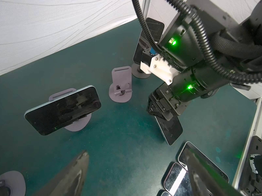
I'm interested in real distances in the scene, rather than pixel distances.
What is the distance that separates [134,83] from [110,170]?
27.5 centimetres

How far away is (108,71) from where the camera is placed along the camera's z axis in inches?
17.34

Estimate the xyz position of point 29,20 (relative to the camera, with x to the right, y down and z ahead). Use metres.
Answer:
(-0.306, -0.221, 0.341)

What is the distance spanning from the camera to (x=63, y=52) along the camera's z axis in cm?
45.3

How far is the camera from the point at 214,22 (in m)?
0.11

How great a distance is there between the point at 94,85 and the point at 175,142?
330 millimetres

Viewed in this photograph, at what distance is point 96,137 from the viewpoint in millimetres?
332

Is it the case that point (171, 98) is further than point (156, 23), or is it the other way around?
point (156, 23)

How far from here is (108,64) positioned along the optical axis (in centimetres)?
45.6

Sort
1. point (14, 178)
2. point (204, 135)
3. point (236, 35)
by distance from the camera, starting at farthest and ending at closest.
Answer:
1. point (204, 135)
2. point (14, 178)
3. point (236, 35)

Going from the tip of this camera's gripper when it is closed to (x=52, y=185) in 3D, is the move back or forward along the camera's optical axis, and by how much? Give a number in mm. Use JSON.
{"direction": "back", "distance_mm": 32}

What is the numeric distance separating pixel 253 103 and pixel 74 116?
69.5 cm

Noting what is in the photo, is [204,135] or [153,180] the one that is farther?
[204,135]

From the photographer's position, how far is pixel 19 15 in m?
0.32

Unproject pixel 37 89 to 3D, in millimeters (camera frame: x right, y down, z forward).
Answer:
(-304, -27, 375)

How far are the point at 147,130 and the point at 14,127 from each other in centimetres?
37.4

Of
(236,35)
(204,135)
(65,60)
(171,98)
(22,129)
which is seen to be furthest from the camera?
(65,60)

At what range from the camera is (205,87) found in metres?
0.17

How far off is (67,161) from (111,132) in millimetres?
126

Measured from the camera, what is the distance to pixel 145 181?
298 mm

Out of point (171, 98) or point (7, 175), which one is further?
point (7, 175)

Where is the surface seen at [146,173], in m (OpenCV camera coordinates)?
(0.045, 0.192, 0.306)

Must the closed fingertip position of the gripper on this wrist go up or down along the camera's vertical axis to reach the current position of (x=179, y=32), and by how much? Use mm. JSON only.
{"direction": "up", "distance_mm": 124}

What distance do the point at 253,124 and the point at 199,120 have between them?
0.23 metres

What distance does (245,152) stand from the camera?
14.09 inches

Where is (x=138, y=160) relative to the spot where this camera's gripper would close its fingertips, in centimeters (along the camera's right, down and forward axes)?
(1.6, 11.6, 22.3)

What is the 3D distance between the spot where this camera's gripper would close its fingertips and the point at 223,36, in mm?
152
